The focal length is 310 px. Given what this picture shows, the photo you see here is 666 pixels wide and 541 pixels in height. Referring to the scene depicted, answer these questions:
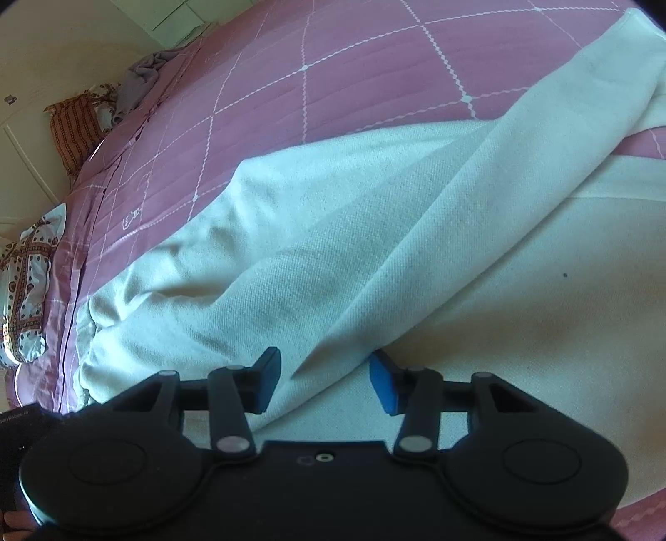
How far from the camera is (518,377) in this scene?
0.419ft

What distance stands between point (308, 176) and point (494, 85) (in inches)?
7.14

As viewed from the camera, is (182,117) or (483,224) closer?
(483,224)

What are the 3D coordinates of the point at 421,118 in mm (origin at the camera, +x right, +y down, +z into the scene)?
(77, -136, 221)

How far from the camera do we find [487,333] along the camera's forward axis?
5.65 inches

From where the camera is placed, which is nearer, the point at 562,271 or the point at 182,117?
the point at 562,271

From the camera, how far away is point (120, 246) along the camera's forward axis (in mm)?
434

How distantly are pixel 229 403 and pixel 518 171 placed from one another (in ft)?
0.539

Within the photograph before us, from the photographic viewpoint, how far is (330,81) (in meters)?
0.292

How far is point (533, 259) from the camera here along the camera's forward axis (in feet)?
0.462

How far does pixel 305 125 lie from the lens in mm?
286

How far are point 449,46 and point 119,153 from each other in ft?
2.490

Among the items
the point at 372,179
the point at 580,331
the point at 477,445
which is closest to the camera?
the point at 477,445

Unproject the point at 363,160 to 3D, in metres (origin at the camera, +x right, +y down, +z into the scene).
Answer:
(0.026, -0.088, 0.208)

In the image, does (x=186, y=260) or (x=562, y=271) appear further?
(x=186, y=260)

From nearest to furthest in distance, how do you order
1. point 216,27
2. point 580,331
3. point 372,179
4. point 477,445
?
point 477,445, point 580,331, point 372,179, point 216,27

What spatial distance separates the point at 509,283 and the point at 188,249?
26.4cm

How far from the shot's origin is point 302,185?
232mm

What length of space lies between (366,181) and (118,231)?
472 mm

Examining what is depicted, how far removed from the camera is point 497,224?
137mm

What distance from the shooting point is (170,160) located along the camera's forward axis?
1.391 ft

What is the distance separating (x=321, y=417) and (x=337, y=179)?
160 millimetres

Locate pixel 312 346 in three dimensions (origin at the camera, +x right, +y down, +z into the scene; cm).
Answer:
(-0.7, 3.1, 15.6)
